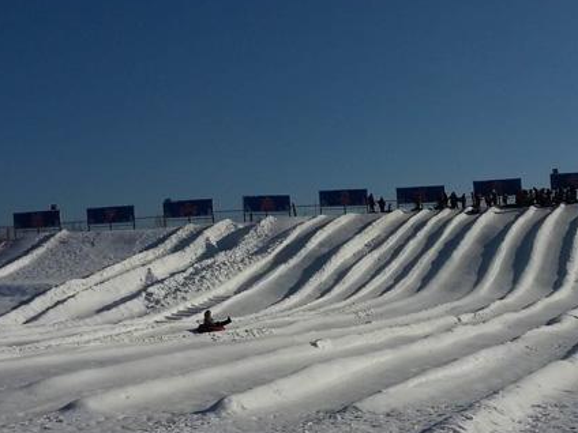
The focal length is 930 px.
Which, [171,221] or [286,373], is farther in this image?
[171,221]

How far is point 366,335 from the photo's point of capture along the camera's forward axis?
57.4ft

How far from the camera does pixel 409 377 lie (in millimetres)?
12877

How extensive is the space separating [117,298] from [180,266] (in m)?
5.69

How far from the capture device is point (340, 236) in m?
39.0

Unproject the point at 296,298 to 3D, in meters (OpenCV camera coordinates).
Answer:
(0.23, 2.58, 29.15)

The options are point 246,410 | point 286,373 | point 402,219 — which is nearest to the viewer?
point 246,410

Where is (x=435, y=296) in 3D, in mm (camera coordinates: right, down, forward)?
(4493, 2446, 28386)

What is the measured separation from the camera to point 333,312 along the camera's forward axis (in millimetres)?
24267

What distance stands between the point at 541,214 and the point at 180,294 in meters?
19.2

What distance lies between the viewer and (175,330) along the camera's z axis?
69.0 ft

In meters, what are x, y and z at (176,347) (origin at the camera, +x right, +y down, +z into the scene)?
(-1.91, 2.24, 15.92)

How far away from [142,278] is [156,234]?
8.97m

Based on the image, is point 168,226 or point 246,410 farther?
point 168,226

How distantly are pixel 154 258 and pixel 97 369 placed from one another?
25.2 metres

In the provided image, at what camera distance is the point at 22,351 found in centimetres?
1618

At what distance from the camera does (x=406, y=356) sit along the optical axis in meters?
15.4

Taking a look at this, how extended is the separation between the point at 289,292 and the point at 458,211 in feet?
52.8

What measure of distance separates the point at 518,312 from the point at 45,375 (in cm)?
1397

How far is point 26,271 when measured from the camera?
3761 cm

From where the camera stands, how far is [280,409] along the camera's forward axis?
10.5m

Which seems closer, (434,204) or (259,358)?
(259,358)

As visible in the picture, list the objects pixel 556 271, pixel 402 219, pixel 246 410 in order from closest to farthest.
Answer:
1. pixel 246 410
2. pixel 556 271
3. pixel 402 219
